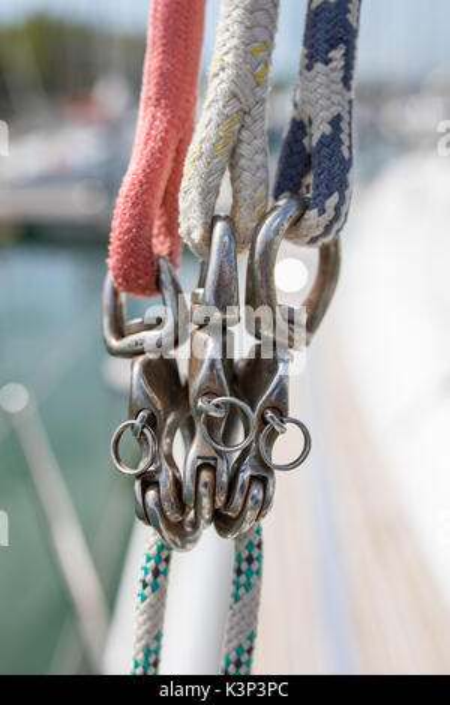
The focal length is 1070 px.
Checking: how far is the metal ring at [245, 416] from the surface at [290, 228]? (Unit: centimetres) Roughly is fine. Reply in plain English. The actual distance between the metal ring at [245, 416] and the surface at [290, 228] is close to 5 centimeters.
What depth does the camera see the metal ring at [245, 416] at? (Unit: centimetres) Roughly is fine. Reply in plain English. The estimated depth of the metal ring at [245, 416] from the camera is 28 centimeters.
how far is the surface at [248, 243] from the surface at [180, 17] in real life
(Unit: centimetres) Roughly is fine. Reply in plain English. A straight line from the surface at [180, 17] to the surface at [248, 243] would be 7 centimeters long.
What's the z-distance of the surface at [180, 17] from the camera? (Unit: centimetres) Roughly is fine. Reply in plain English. The surface at [180, 17] lies at roughly 30 centimeters from the camera.
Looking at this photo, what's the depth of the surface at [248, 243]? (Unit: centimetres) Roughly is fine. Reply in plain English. The distance between the lens and the surface at [248, 243] is 29 centimeters.
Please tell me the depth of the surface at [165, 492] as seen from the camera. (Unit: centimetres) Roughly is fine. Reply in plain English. The depth of the surface at [165, 492] is 28 centimeters.
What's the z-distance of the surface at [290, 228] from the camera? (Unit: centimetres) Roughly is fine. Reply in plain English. Measured from the camera, the surface at [290, 228] is 29 centimeters away.
